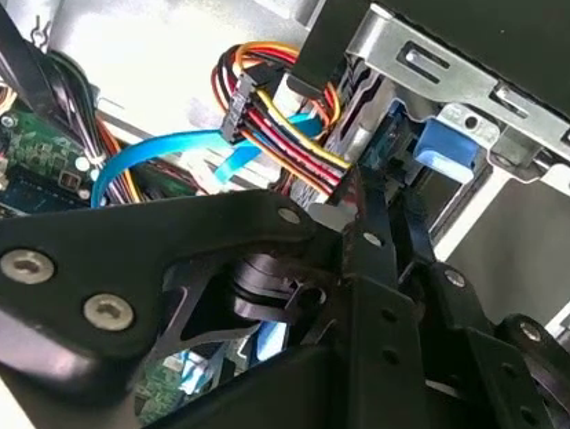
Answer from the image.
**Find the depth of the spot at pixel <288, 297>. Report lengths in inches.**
approx. 4.3 in

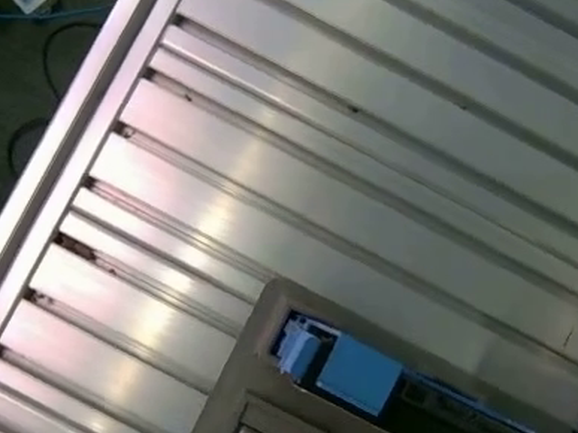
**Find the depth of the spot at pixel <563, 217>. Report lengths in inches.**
approx. 15.4 in

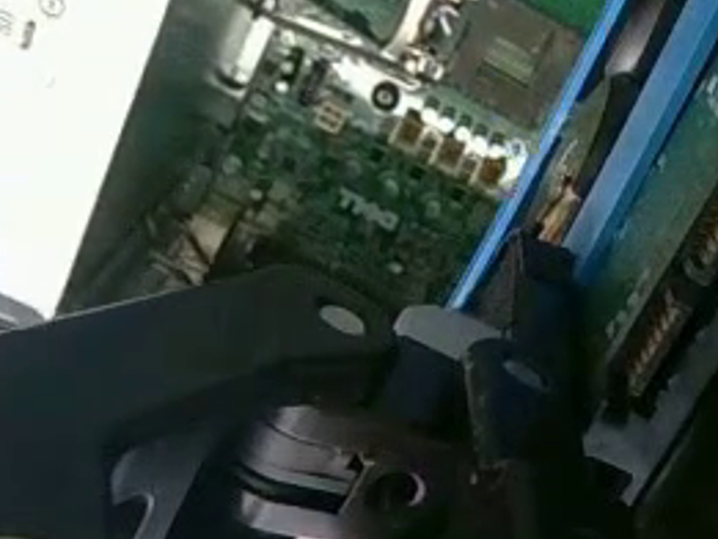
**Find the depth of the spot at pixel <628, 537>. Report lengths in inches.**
approx. 3.5 in

